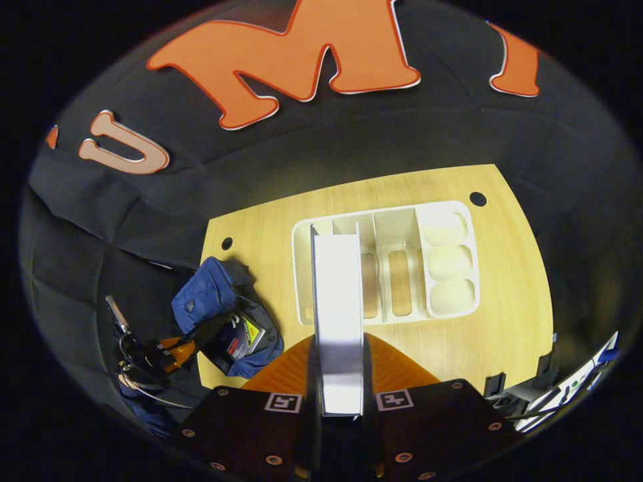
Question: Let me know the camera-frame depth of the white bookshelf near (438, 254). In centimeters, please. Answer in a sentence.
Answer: The white bookshelf near (438, 254) has a depth from the camera of 35.2 centimeters.

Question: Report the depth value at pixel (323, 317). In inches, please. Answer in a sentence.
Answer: From where the picture was taken, pixel (323, 317) is about 5.0 inches away.

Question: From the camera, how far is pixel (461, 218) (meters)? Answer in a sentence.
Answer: From where the picture was taken, pixel (461, 218) is about 0.344 meters away.

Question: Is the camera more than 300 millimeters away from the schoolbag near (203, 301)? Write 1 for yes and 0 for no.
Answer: 1

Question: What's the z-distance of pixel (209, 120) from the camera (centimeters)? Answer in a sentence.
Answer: The estimated depth of pixel (209, 120) from the camera is 31.0 centimeters.

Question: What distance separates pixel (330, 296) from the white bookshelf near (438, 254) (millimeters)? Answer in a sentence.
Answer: Pixel (330, 296) and the white bookshelf near (438, 254) sit about 305 millimeters from each other.

